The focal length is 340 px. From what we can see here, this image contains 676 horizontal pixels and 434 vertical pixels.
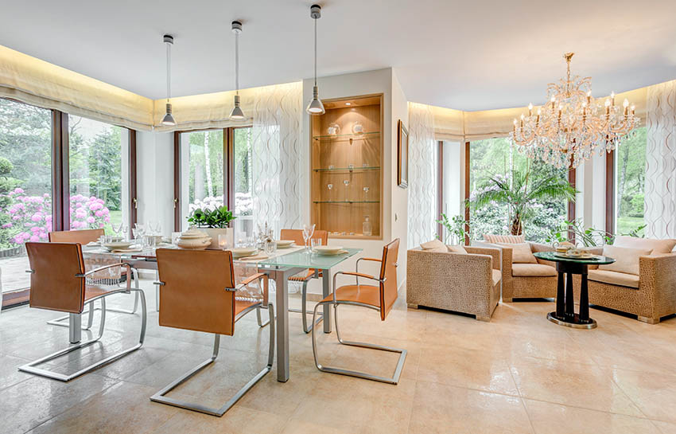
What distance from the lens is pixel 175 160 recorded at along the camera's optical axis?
5.49 meters

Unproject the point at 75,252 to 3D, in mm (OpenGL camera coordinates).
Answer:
(-1710, -233, -2213)

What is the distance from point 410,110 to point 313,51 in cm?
220

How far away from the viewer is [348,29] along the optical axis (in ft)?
9.75

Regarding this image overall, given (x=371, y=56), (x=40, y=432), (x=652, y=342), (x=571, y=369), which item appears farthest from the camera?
(x=371, y=56)

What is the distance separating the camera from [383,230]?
3.94 m

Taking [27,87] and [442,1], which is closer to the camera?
[442,1]

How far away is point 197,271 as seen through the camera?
6.07ft

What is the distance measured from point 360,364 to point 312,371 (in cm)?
34

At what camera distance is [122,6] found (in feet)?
8.59

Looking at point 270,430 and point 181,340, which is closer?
point 270,430

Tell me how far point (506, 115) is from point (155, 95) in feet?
17.1

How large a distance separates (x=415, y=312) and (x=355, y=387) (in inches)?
63.4

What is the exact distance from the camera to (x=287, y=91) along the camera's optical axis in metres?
4.52

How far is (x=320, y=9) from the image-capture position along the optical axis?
2648mm

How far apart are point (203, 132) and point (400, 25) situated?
3.64m

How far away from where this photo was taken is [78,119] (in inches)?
173

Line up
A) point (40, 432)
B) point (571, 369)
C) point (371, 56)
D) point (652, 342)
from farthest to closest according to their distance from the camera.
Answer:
point (371, 56) > point (652, 342) > point (571, 369) > point (40, 432)

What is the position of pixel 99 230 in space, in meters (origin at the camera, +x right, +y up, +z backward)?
(-2.43, -0.14, -3.46)

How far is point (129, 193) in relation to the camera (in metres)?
5.18

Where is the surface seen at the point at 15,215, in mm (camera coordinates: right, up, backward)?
(-3568, 18, -3764)

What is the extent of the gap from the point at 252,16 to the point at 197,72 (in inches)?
60.0

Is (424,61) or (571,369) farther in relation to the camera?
(424,61)
